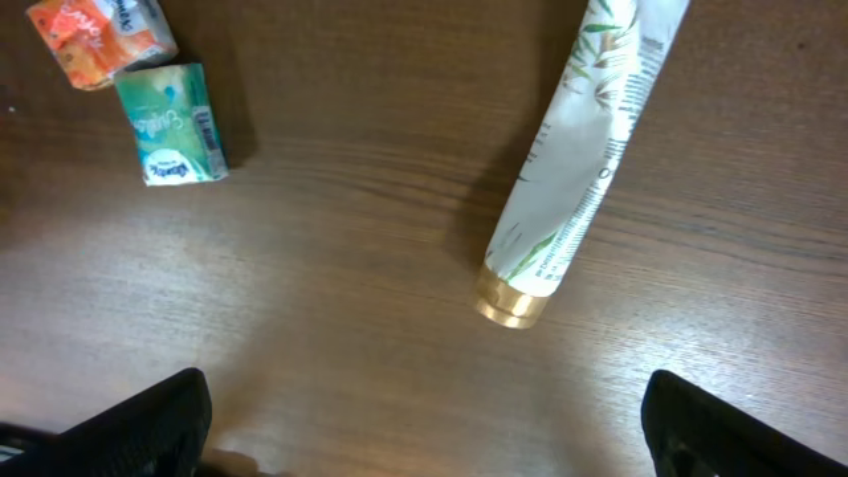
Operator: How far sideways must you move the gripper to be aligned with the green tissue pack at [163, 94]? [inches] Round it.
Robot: 6 in left.
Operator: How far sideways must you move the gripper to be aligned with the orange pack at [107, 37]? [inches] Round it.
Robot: 8 in left.
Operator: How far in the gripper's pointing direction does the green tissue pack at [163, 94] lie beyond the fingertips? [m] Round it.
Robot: 0.21 m.
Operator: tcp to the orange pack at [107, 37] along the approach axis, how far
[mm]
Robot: 221 mm.
